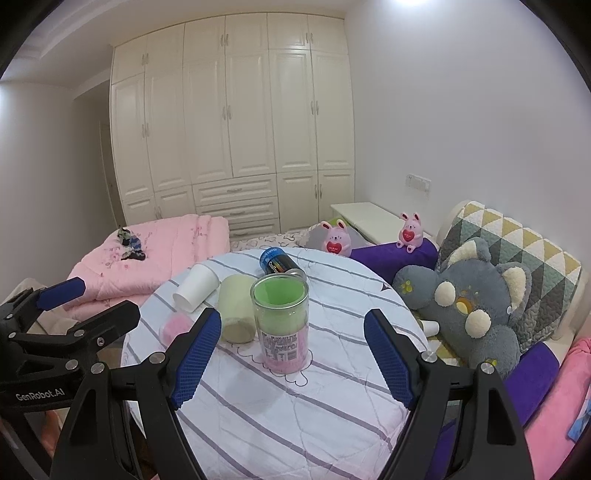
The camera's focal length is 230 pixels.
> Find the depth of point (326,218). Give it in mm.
About 2301mm.
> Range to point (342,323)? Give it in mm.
Maybe 373mm.
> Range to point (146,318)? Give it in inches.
Somewhere near 15in.
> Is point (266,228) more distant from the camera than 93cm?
yes
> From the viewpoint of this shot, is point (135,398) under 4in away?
yes
